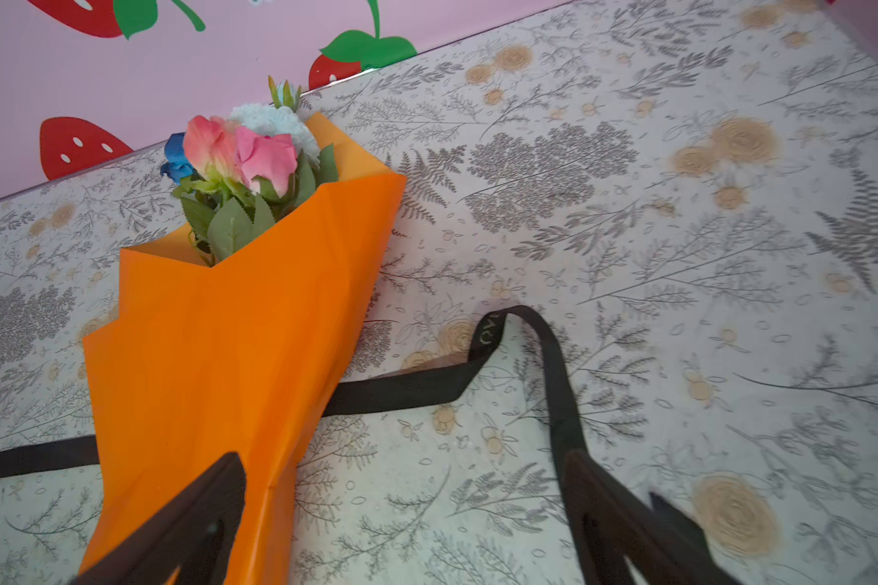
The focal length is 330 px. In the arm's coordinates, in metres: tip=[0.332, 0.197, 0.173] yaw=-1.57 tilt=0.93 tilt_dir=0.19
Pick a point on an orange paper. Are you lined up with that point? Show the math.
Orange paper: at (219, 360)
Going straight down, the gripper lands at: (456, 459)
Gap right in the picture: about -0.181 m
Gap up in the picture: about 0.068 m
Picture right, in the arm's axes = (cos(yaw), sin(yaw)) = (cos(-1.57), sin(-1.57)) = (0.001, -1.000)
Picture up, in the arm's axes = (-sin(yaw), cos(yaw)) = (1.000, 0.001)
Move = gap right * picture right + gap up * picture up = -0.181 * (0.001, -1.000) + 0.068 * (1.000, 0.001) = (0.068, 0.181) m
New position = tip + move = (0.332, 0.197) + (0.068, 0.181) = (0.400, 0.378) m
Distance to move = sqrt(0.068^2 + 0.181^2) = 0.193 m
Lined up (within 0.02 m)? 0.193 >= 0.02, so no
